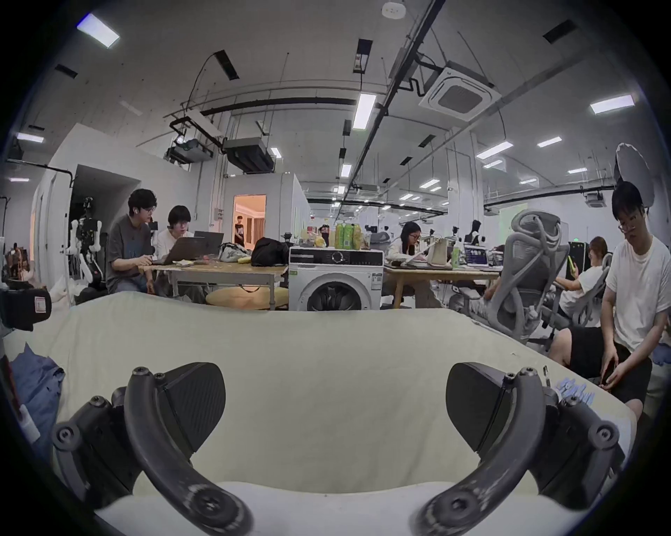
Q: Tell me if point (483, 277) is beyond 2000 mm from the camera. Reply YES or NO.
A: NO.
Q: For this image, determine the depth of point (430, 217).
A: Around 759.3 cm.
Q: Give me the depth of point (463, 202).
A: Around 523.1 cm.
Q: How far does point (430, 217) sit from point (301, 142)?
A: Around 610.6 cm.
